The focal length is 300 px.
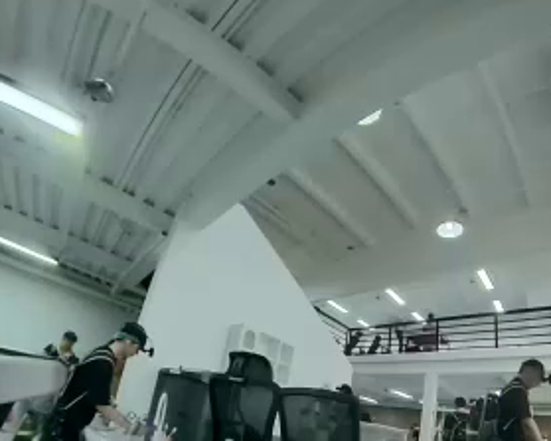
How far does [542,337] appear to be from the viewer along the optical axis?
4.30 meters

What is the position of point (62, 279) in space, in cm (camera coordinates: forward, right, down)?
(407.2, -333.1, 70.2)

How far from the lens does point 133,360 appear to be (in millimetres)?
2046

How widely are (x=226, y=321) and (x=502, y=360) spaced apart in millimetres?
5057

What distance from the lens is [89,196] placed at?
9.048ft

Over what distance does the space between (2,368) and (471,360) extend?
6497 mm

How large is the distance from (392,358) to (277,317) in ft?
11.41

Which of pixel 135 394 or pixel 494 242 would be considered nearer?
pixel 135 394

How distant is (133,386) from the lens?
1.94 metres

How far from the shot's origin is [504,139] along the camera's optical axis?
4.80 m

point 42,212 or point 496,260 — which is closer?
point 42,212

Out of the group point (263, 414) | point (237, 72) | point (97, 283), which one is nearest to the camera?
point (263, 414)

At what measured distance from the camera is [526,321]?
4.66 metres

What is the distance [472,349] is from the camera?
4783 millimetres

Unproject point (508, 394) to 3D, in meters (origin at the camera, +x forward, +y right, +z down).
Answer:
(1.517, 1.663, 1.061)

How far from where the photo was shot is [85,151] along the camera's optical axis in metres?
2.47

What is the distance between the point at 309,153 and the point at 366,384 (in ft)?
19.52

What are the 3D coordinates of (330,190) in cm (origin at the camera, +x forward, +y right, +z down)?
(679.4, 120.5, -67.5)

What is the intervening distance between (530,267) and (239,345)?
602.4 centimetres

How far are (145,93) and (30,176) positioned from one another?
205.5 centimetres

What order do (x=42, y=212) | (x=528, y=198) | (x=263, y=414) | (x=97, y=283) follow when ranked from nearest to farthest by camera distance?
1. (x=263, y=414)
2. (x=42, y=212)
3. (x=97, y=283)
4. (x=528, y=198)

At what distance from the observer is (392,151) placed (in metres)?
5.82

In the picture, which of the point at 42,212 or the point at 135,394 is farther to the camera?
the point at 42,212
